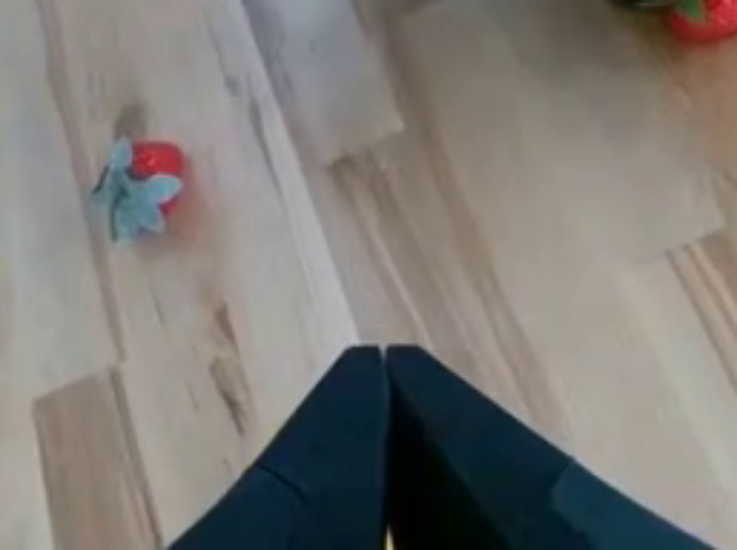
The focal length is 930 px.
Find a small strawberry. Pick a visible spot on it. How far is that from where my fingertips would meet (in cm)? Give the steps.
Where the fingertips would meet: pixel (396, 384), depth ≈ 10.9 cm
Small strawberry: pixel (136, 190), depth ≈ 35.9 cm
Ahead = object depth - fingertip depth = 35.9 - 10.9 = 25.0 cm
Right of the fingertips ≈ -7.6 cm
Down from the fingertips ≈ -3.2 cm
Distance = sqrt(ahead^2 + right^2 + down^2) = sqrt(25.0^2 + (-7.6)^2 + (-3.2)^2) = 26.3 cm
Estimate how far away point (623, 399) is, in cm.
28.9
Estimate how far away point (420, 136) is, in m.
0.352
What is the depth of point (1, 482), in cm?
35.1
